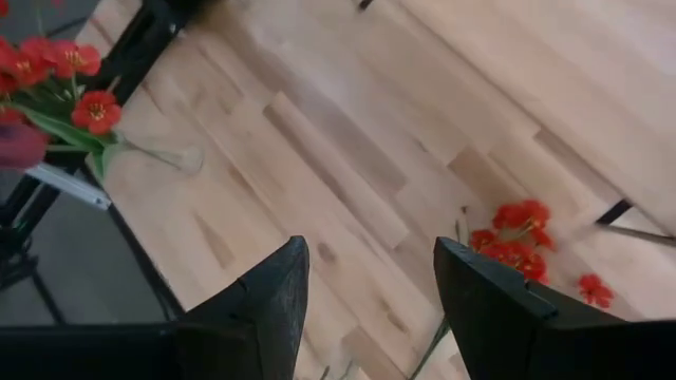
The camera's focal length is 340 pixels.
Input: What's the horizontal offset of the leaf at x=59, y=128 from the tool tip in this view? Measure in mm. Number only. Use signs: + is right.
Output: -276
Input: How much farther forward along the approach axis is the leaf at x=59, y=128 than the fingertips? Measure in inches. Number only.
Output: 8.6
